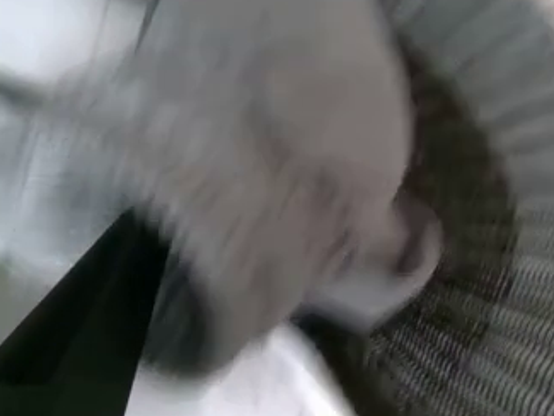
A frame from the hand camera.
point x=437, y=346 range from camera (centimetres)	59.1
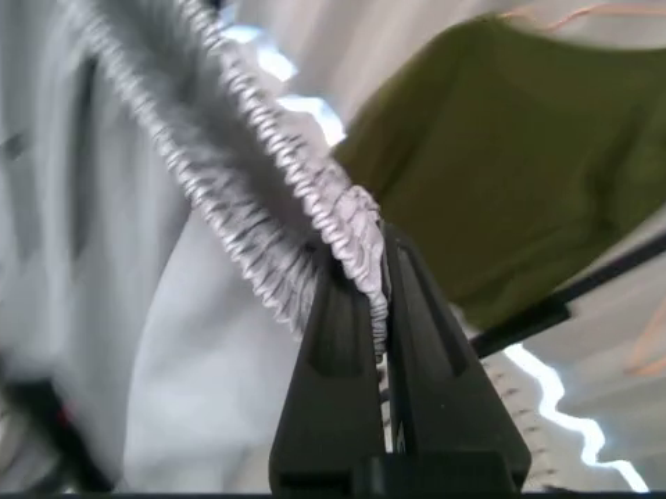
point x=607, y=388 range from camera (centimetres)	137.6
